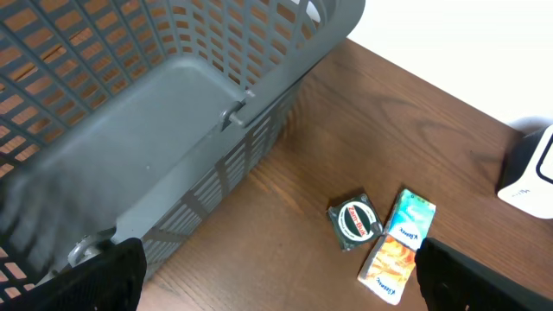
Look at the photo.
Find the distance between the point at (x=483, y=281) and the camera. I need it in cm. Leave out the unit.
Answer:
6
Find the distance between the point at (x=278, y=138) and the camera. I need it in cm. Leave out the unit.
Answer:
46
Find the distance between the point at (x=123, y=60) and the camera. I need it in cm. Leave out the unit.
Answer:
40
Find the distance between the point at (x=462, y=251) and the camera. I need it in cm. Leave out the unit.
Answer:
42
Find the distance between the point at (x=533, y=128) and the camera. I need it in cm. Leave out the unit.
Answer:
49
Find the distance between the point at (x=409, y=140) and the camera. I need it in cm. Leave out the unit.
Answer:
48
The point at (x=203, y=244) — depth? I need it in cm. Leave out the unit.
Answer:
39
